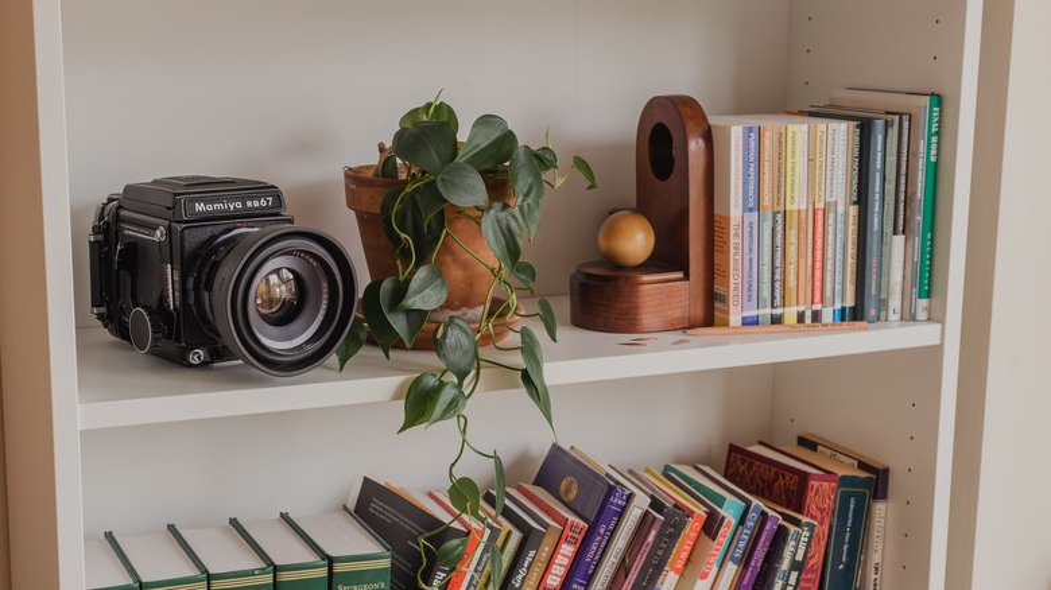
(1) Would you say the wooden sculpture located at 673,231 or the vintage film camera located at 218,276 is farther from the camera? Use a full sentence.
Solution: Of the wooden sculpture located at 673,231 and the vintage film camera located at 218,276, the more distant from the viewpoint is the wooden sculpture.
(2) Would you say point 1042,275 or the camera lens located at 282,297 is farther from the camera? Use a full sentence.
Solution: Of point 1042,275 and the camera lens located at 282,297, the more distant from the viewpoint is point 1042,275.
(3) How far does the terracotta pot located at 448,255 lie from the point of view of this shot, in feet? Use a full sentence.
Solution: The z-distance from the camera to the terracotta pot located at 448,255 is 4.7 feet.
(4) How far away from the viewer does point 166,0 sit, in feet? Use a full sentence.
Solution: The distance from the camera to point 166,0 is 5.0 feet.
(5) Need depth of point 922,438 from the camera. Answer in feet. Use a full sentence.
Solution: The depth of point 922,438 is 5.4 feet.
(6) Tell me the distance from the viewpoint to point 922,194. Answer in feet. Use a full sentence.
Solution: From where the picture was taken, point 922,194 is about 5.2 feet away.
